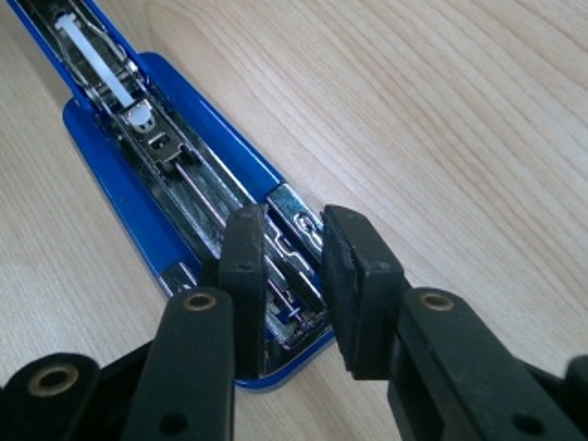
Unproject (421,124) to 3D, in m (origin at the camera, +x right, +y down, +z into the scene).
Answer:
(0.049, -0.038, 0.160)

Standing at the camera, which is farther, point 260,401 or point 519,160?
point 519,160

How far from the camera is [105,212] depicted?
5.81 inches

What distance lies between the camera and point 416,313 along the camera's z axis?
0.067m

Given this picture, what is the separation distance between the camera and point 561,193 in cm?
15.1

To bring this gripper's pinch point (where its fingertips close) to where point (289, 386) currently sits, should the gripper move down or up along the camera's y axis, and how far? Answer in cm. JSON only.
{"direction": "down", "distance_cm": 4.8}

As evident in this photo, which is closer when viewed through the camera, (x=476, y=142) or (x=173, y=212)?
(x=173, y=212)

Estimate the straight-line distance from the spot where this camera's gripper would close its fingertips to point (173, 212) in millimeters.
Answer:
40

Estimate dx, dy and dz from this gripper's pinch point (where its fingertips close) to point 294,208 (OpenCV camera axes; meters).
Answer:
(0.000, -0.010, 0.019)

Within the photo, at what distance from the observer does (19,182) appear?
0.497ft

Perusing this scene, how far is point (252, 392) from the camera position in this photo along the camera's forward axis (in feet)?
0.423

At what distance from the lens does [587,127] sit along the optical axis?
160 millimetres

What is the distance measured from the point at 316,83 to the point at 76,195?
0.107 m

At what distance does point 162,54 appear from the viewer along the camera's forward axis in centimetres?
17.1

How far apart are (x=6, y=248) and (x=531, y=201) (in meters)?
0.196

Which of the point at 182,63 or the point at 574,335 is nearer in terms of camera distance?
the point at 574,335

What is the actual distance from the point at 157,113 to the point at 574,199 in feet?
0.489

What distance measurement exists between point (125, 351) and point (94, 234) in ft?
0.149

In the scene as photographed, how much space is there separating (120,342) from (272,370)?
54mm

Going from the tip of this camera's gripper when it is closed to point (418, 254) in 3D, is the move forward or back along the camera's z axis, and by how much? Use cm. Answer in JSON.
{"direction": "forward", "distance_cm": 3.1}

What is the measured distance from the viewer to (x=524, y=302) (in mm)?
139

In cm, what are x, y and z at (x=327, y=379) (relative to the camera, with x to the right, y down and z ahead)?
(1.1, 5.2, 13.1)

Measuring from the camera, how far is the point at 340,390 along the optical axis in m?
0.130

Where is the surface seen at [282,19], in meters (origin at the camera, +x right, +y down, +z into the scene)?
(-0.006, -0.089, 0.177)

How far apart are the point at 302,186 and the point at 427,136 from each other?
0.172 feet
